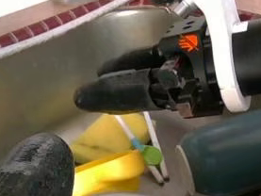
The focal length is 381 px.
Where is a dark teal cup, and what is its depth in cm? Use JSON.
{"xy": [235, 153], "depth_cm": 36.0}
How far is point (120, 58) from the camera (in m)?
0.276
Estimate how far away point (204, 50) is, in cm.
22.8
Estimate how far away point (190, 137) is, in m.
0.384
